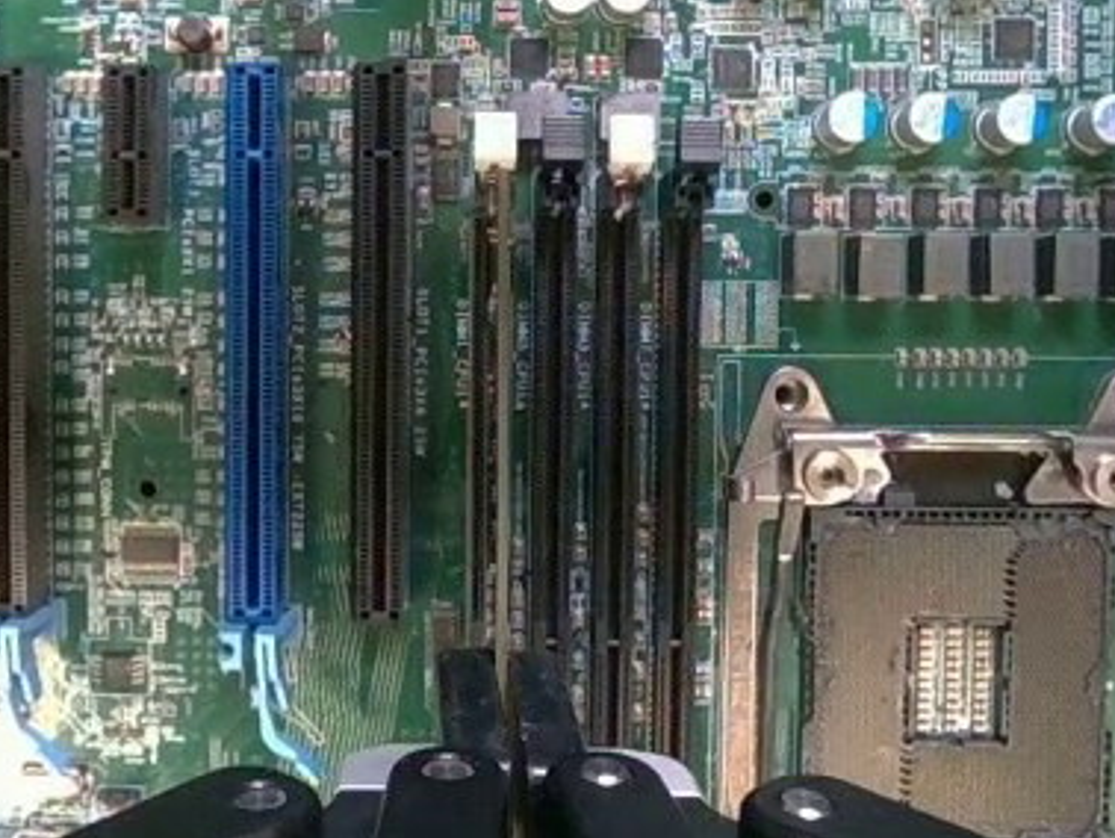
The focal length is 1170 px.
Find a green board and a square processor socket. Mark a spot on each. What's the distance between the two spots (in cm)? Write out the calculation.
Green board: pixel (169, 615), depth ≈ 19.6 cm
Square processor socket: pixel (966, 644), depth ≈ 19.0 cm
Gap across the image ≈ 13.2 cm
Depth gap = 19.6 − 19.0 = 0.6 cm
Total distance = √(gap across the image² + depth gap²) = √(13.2² + 0.6²) = 13.2 cm
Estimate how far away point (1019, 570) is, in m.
0.189
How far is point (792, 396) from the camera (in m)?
0.191
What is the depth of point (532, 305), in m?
0.190
